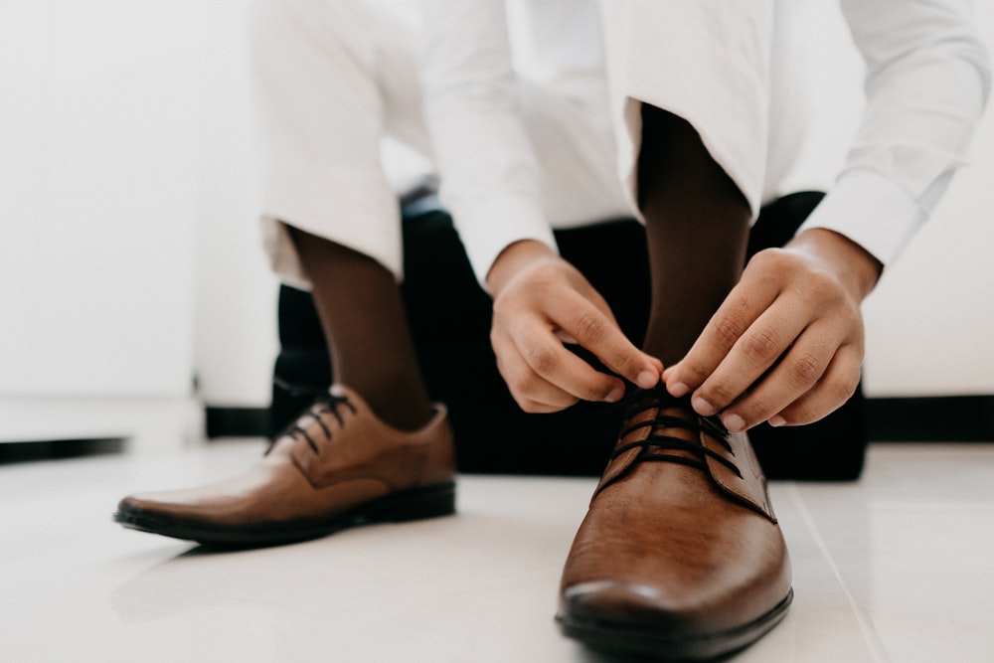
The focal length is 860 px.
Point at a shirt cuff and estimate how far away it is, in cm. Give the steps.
Position in the image: (869, 214)
Endpoints: (822, 201), (918, 227)
Apparent size = √((918 − 822)² + (227 − 201)²) = 99 px
Physical size ≈ 6.7 cm
Distance from the camera = focal length × physical size / apparent size = 860 × 6.7 / 99 = 58.2 cm
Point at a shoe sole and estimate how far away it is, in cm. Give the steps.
Position in the image: (298, 528)
Endpoints: (119, 522), (453, 507)
Apparent size = √((453 − 119)² + (522 − 507)²) = 334 px
Physical size ≈ 25.9 cm
Distance from the camera = focal length × physical size / apparent size = 860 × 25.9 / 334 = 66.7 cm
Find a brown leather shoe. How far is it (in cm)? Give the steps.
Position in the image: (314, 481)
Endpoints: (120, 523), (451, 448)
Apparent size = √((451 − 120)² + (523 − 448)²) = 339 px
Physical size ≈ 27.2 cm
Distance from the camera = focal length × physical size / apparent size = 860 × 27.2 / 339 = 69.0 cm
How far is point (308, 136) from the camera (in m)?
0.749
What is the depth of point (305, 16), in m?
0.782
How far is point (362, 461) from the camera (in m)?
0.700
